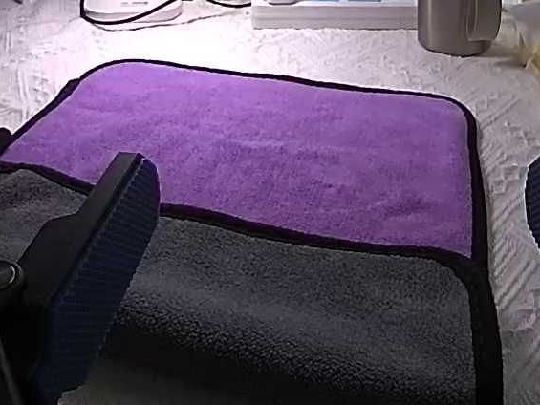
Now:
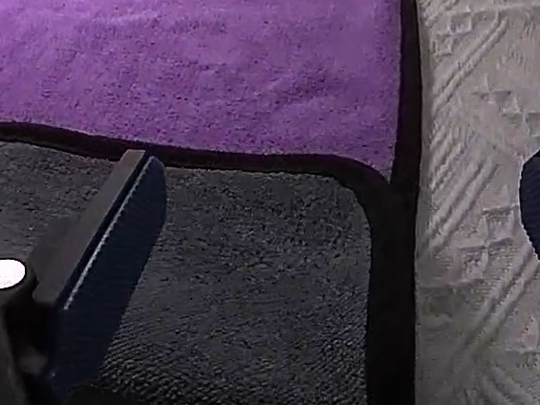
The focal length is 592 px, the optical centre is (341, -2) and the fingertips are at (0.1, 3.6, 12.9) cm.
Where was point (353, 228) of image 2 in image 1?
[453, 289]
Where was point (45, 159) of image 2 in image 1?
[213, 233]
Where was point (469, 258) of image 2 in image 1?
[523, 316]
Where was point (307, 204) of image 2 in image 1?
[419, 276]
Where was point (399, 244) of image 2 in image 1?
[486, 296]
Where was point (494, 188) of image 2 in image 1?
[538, 277]
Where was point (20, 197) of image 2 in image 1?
[195, 258]
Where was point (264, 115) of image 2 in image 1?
[376, 221]
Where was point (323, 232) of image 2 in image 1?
[432, 292]
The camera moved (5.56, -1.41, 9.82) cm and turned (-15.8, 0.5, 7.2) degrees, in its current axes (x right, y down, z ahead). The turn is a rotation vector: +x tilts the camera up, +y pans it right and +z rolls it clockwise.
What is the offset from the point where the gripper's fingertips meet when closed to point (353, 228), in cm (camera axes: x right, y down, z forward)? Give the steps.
In image 1: (453, 289)
Lens distortion: too large to triangulate
Depth by eye: about 16.5 cm
Right of the camera: about 0.3 cm
Down from the camera: about 6.8 cm
From the fingertips = (right, down, depth) - fingertips = (0.3, 6.8, 16.5) - (0.1, 3.6, 12.9) = (0.2, 3.2, 3.6) cm
Between the fingers? no
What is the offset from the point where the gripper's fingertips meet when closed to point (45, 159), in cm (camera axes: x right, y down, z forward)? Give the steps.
In image 1: (213, 233)
Lens distortion: too large to triangulate
Depth by eye: about 19.8 cm
Right of the camera: about -11.2 cm
Down from the camera: about 6.1 cm
From the fingertips = (right, down, depth) - fingertips = (-11.2, 6.1, 19.8) - (0.1, 3.6, 12.9) = (-11.3, 2.5, 6.9) cm
Between the fingers? no
